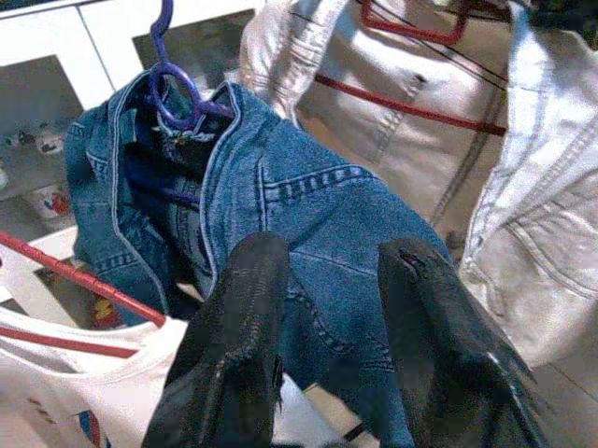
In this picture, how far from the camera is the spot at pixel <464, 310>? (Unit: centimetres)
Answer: 6.6
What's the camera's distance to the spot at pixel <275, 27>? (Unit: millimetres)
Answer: 345
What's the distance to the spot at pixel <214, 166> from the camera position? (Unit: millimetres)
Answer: 239
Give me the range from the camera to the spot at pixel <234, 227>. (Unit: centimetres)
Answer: 24.5
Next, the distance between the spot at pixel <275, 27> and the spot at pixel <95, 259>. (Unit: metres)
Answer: 0.267
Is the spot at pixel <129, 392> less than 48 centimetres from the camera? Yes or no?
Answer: yes
